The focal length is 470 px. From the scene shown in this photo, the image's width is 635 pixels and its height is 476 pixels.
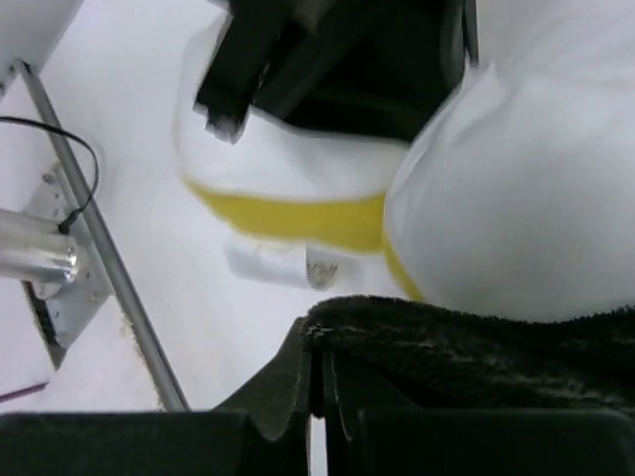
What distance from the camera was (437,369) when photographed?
0.103 m

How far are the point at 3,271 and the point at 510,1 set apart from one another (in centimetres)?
47.0

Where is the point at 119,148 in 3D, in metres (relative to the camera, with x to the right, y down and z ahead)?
(-0.202, -0.091, 0.486)

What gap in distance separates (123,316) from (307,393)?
0.382 metres

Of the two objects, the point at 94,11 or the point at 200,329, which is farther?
the point at 94,11

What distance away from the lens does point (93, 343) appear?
0.444 metres

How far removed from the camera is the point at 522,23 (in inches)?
11.07

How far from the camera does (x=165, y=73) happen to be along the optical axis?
0.467 metres

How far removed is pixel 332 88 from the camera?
136mm

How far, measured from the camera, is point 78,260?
0.468 m

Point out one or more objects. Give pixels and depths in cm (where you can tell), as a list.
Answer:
- pillow (582, 146)
- black pillowcase hem (510, 338)
- metal rail (108, 250): 45.8 cm

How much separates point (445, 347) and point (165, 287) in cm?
34.6

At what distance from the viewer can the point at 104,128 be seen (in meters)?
0.509

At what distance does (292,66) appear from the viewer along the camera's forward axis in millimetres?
116

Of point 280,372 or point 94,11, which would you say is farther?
point 94,11

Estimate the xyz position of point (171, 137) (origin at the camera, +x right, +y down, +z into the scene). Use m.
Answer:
(-0.135, -0.093, 0.443)
